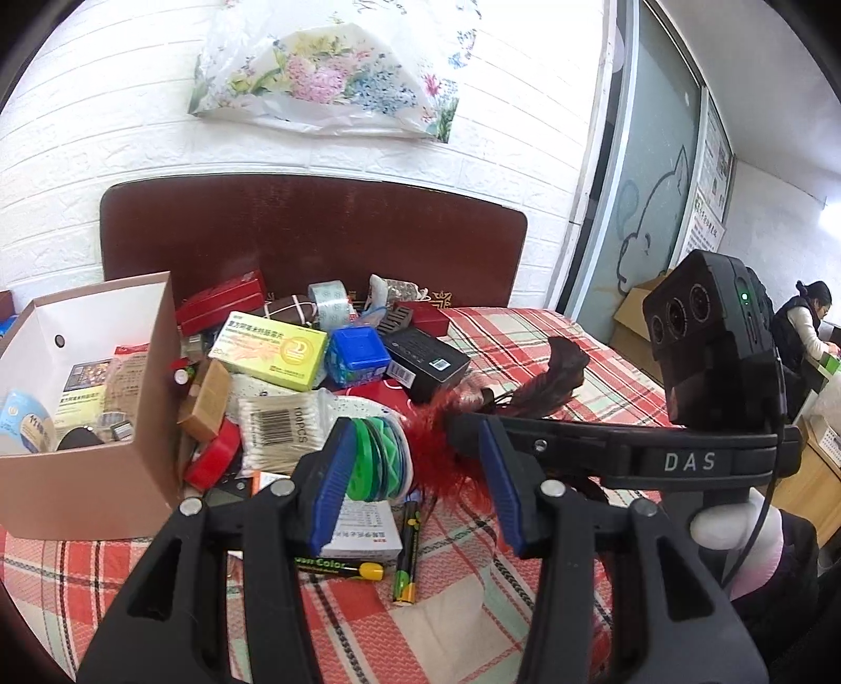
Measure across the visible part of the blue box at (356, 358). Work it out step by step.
Real span ~ 6.6 cm
Edges: (348, 326), (363, 384)
Span in the image = sqrt((363 - 348)**2 + (384 - 326)**2) = 60 px
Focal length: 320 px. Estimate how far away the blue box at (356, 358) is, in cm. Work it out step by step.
Distance = focal length * real span / span in the image = 320 * 6.6 / 60 = 35.2 cm
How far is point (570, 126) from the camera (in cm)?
63.5
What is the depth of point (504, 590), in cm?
19.9
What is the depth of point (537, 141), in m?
0.62
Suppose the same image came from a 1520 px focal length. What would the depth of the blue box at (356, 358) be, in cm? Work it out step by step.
Distance = focal length * real span / span in the image = 1520 * 6.6 / 60 = 167.2 cm
